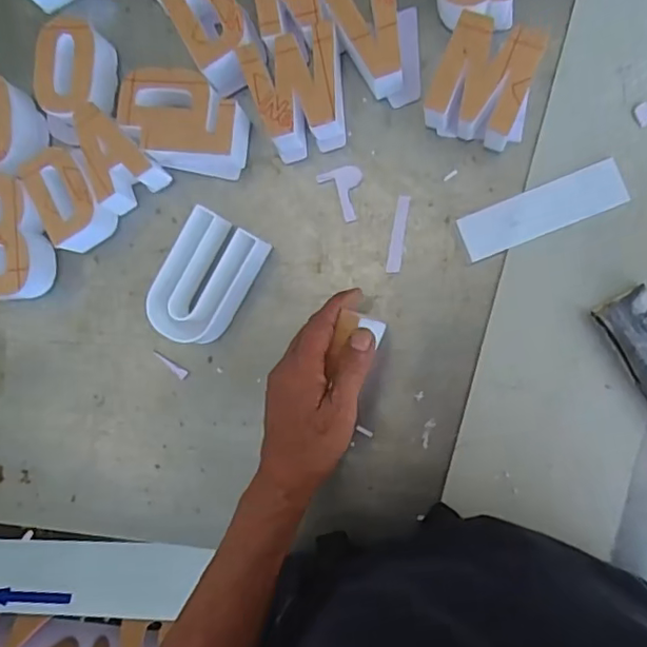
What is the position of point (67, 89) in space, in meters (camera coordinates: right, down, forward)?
(-0.227, -0.208, 0.546)

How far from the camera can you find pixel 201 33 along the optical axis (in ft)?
1.74

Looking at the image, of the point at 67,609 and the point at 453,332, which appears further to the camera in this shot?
the point at 67,609

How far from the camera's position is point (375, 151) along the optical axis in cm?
53.5

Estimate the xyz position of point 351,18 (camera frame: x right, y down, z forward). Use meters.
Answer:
(0.023, -0.246, 0.496)

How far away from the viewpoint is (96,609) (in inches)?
53.36

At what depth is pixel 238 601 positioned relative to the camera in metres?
0.38

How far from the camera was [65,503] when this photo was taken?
1.887 feet

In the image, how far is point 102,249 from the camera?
578mm

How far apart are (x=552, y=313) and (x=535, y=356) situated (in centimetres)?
3.8

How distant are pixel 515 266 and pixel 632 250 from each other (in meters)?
0.09

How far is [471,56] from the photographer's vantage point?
1.581 ft

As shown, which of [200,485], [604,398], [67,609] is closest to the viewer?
[604,398]

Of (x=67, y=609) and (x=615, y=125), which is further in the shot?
(x=67, y=609)

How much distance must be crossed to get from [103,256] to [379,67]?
0.990 ft

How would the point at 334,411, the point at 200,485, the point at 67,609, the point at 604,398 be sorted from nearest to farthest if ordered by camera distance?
the point at 334,411
the point at 604,398
the point at 200,485
the point at 67,609

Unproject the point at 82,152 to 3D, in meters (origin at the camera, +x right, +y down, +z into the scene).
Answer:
(-0.212, -0.150, 0.539)

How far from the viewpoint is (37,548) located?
4.555 feet

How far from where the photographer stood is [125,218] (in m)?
0.58

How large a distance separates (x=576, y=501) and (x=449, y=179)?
285 millimetres

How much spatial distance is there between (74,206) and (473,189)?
34.8 cm

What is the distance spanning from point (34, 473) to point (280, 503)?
304mm
